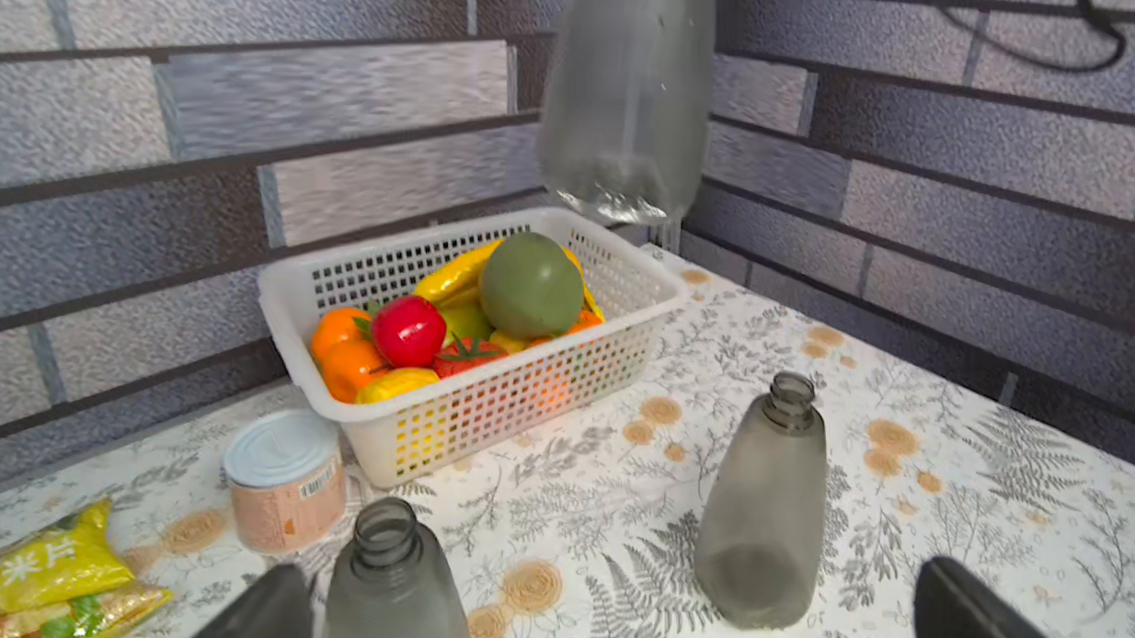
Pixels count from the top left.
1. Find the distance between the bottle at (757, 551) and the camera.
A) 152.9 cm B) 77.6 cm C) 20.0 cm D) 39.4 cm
D)
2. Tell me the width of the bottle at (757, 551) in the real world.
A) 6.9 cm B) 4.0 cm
A)
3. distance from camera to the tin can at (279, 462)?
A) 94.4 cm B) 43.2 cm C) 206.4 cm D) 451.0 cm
B)
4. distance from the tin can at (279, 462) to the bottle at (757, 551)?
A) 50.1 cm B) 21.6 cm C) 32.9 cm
C)
